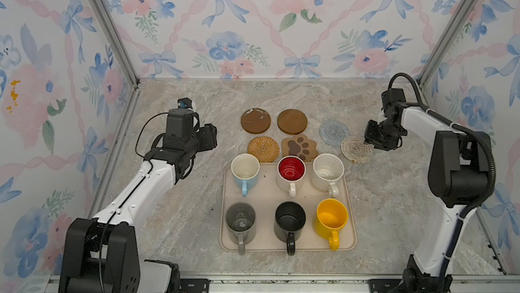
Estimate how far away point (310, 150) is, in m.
1.022
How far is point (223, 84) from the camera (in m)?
1.218
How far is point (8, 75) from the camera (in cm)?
62.9
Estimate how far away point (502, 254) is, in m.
0.865
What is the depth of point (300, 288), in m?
0.774
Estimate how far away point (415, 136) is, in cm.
106.2
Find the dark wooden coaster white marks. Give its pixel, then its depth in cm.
(255, 120), 110.1 cm
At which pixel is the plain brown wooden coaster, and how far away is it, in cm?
(291, 121), 110.5 cm
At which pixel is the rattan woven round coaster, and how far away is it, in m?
(265, 149), 1.022 m
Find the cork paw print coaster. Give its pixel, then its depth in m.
(301, 146), 1.033 m
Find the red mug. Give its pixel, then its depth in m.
(291, 170), 0.946 m
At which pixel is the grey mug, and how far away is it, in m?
(241, 219), 0.842 m
